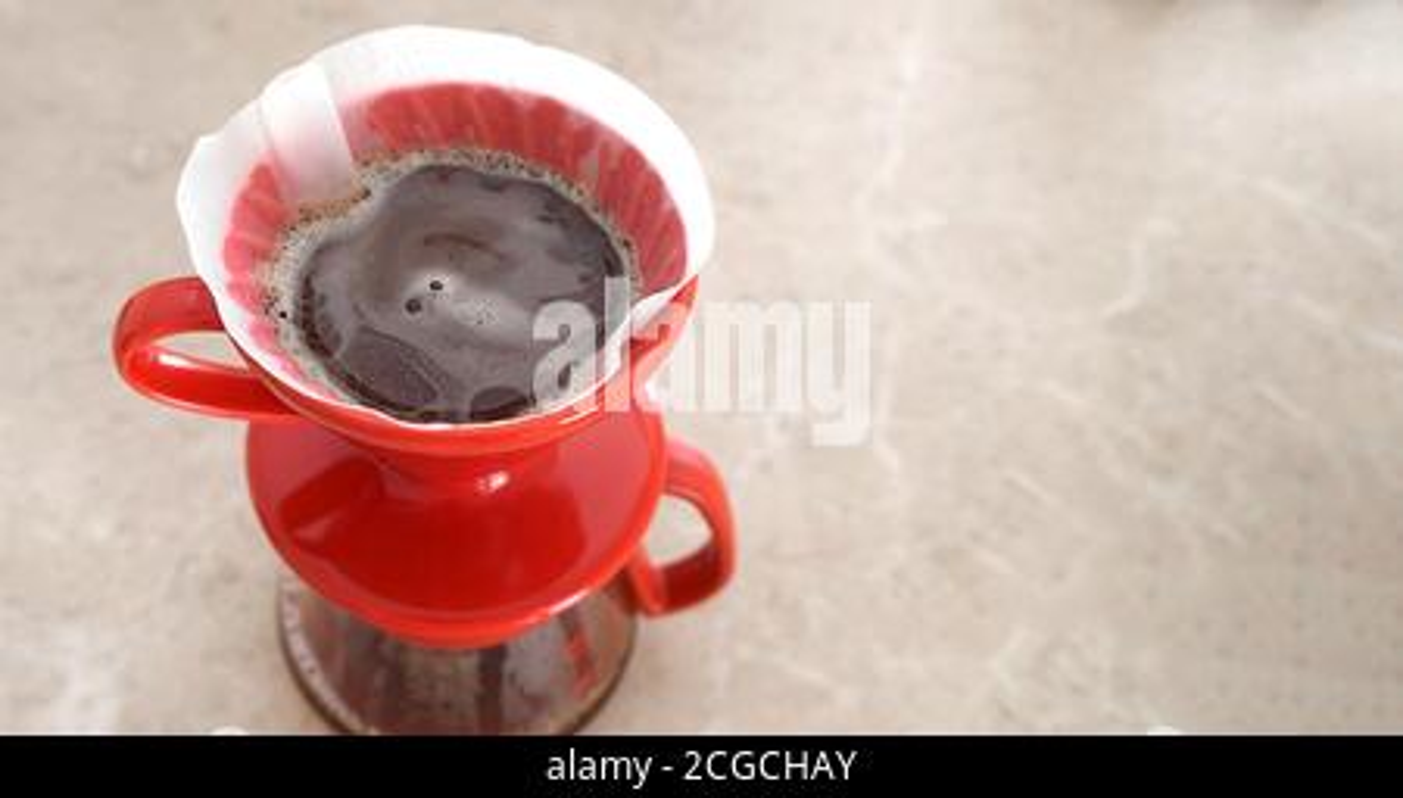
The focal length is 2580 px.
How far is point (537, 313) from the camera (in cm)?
63.8
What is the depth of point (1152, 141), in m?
0.888
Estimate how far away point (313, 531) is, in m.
0.677
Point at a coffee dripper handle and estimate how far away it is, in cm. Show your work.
Location: (185, 369)
Opposite edges: (126, 303), (269, 419)
Apparent size = sqrt((269 - 126)^2 + (419 - 303)^2) = 184 px
Physical size ≈ 4.5 cm
Distance = focal length * physical size / apparent size = 2580 * 4.5 / 184 = 63.1 cm
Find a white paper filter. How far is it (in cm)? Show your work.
Location: (341, 129)
Opposite edges: (185, 179), (690, 148)
Apparent size = sqrt((690 - 185)^2 + (179 - 148)^2) = 506 px
Physical size ≈ 12.5 cm
Distance = focal length * physical size / apparent size = 2580 * 12.5 / 506 = 63.7 cm
